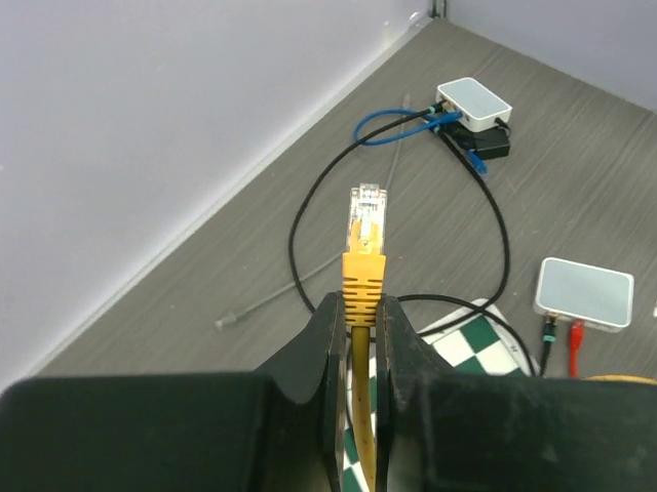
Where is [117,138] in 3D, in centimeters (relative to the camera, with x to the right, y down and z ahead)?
(-24.3, -12.4, 53.4)

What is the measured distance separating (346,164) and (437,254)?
0.207 metres

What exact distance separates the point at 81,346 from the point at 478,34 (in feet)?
2.647

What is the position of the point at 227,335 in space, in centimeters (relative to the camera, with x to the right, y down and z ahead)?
(-13.0, 11.7, 59.1)

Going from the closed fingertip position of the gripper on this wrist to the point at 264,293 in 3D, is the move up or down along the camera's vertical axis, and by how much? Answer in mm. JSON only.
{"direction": "down", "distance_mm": 46}

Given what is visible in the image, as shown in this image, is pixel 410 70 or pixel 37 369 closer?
pixel 37 369

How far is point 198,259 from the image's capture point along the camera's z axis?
65.5 cm

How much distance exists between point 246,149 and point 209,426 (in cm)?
68.5

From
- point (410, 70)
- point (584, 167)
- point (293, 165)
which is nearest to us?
point (584, 167)

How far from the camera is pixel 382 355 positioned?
0.309 feet

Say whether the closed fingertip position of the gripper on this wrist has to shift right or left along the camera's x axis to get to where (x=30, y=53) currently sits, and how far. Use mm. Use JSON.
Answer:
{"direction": "left", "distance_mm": 283}

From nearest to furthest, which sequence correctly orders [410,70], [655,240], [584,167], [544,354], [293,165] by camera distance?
1. [544,354]
2. [655,240]
3. [584,167]
4. [293,165]
5. [410,70]

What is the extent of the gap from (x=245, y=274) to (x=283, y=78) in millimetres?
294

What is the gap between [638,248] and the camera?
1.754 feet

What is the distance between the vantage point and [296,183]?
687mm

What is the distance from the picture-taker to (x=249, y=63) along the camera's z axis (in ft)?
1.994

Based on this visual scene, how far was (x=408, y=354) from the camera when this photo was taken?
0.089 m

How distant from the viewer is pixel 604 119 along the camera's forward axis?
2.084ft

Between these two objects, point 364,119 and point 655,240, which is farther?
point 364,119

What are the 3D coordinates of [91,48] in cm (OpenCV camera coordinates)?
(-23.6, -19.8, 46.3)

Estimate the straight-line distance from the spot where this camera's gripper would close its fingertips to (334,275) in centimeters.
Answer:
45.3

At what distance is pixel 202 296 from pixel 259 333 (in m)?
0.103

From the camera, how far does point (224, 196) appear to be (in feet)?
2.286

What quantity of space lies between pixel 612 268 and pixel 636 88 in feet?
1.045

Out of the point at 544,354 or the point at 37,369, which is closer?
the point at 544,354

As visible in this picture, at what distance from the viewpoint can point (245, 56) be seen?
0.597 metres

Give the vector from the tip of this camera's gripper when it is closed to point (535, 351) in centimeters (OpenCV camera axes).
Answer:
(23.5, 10.6, 35.4)
